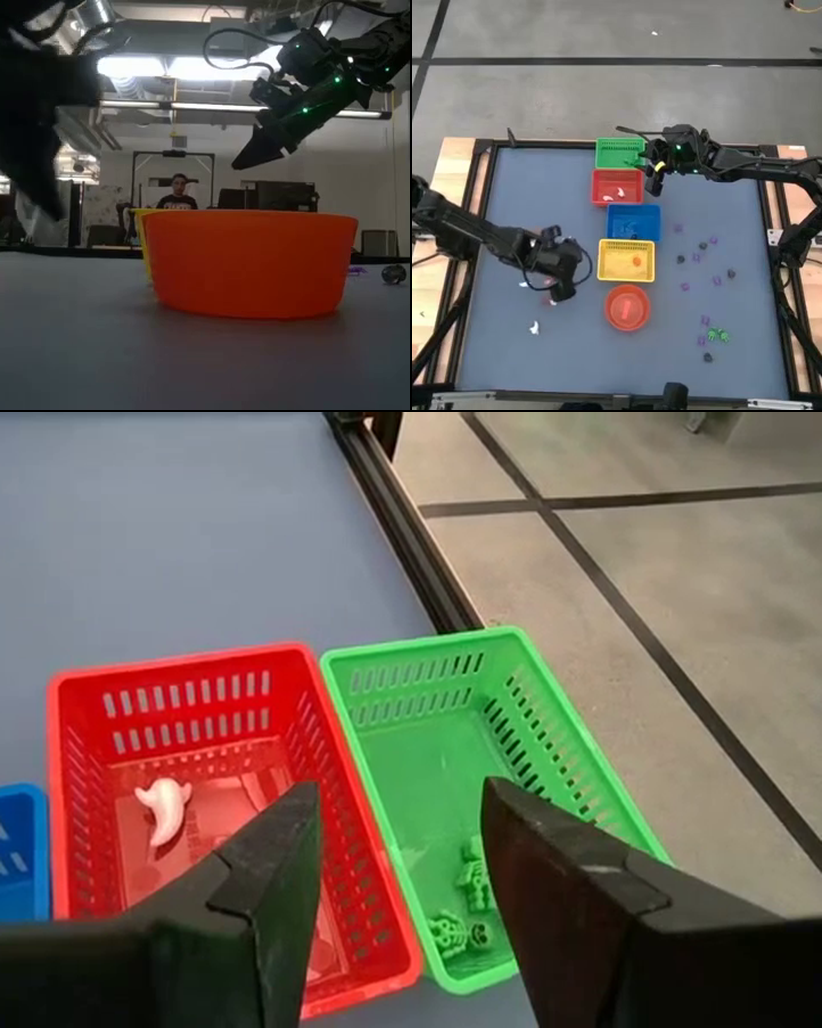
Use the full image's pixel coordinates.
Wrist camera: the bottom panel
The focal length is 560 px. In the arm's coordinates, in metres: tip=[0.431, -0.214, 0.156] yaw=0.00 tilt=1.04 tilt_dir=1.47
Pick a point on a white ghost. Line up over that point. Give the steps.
White ghost: pixel (164, 812)
Where the gripper would land: (306, 995)
Offset right in the image ≈ -0.068 m
Offset up in the image ≈ 0.070 m
Image right, in the arm's axes = (cos(yaw), sin(yaw)) = (cos(0.00), sin(0.00)) = (1.000, 0.000)
Image up, in the arm's axes = (-sin(yaw), cos(yaw)) = (0.000, 1.000)
Move = offset right × image right + offset up × image up = -0.068 × (1.000, 0.000) + 0.070 × (0.000, 1.000) = (-0.068, 0.070) m
Goal = tip + move = (0.431, -0.214) + (-0.068, 0.070) = (0.363, -0.144) m
Distance to move = √((-0.068)² + 0.070²) = 0.098 m
Lined up to begin with (within 0.02 m)? 0.098 ≥ 0.02, so no
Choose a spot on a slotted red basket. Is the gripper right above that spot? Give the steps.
Slotted red basket: pixel (92, 712)
Where the gripper would land: (306, 995)
Offset right in the image ≈ -0.103 m
Offset up in the image ≈ 0.100 m
Image right, in the arm's axes = (cos(yaw), sin(yaw)) = (cos(0.00), sin(0.00)) = (1.000, 0.000)
Image up, in the arm's axes = (-sin(yaw), cos(yaw)) = (0.000, 1.000)
Move = offset right × image right + offset up × image up = -0.103 × (1.000, 0.000) + 0.100 × (0.000, 1.000) = (-0.103, 0.100) m
Goal = tip + move = (0.431, -0.214) + (-0.103, 0.100) = (0.328, -0.114) m
Distance to move = √((-0.103)² + 0.100²) = 0.144 m
Lined up (within 0.02 m)? 0.144 ≥ 0.02, so no
